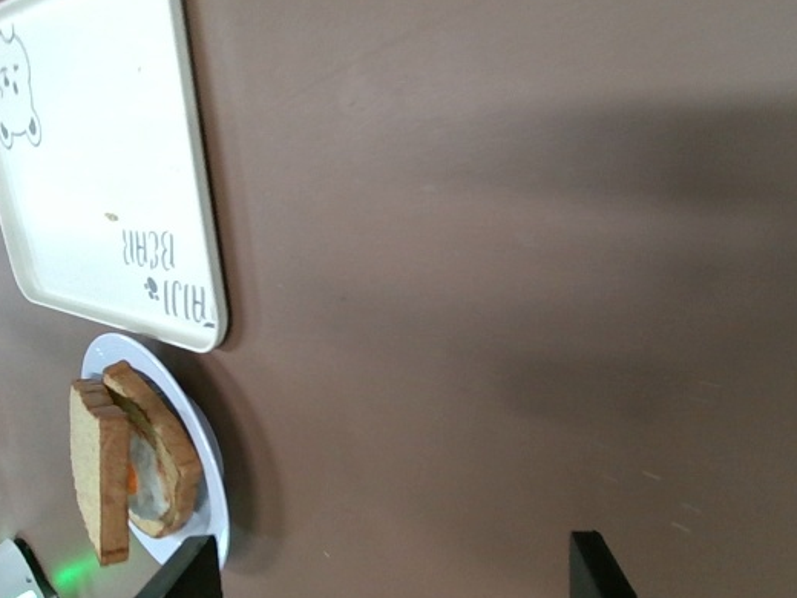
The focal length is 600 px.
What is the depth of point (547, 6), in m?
0.227
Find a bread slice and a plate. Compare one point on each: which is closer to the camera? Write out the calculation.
Bread slice: pixel (100, 423), depth ≈ 41.4 cm
Plate: pixel (209, 522), depth ≈ 47.9 cm
Compare the depths: 41.4 < 47.9
Answer: bread slice
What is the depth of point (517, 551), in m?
0.310
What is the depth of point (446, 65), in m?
0.260
